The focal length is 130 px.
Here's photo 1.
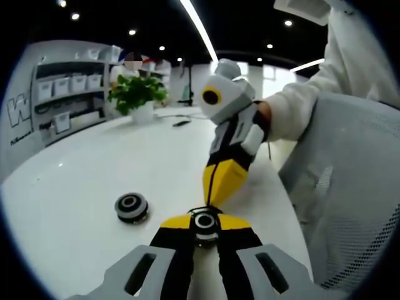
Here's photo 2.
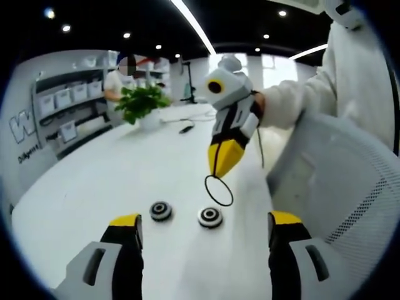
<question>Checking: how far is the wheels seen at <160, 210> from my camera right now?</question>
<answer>21.4 centimeters.</answer>
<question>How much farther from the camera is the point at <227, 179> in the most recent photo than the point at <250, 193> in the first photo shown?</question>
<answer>13.1 centimeters.</answer>
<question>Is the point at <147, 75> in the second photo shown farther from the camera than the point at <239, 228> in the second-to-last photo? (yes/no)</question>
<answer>Yes.</answer>
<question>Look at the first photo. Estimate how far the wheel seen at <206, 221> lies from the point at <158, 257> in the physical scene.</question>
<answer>7.6 centimeters.</answer>
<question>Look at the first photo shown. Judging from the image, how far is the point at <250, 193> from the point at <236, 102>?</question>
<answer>13.2 centimeters.</answer>
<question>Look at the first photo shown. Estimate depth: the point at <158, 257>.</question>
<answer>4.7 centimeters.</answer>
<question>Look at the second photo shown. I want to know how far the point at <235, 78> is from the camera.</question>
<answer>17.4 centimeters.</answer>
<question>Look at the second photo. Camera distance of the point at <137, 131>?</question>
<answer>80.0 centimeters.</answer>
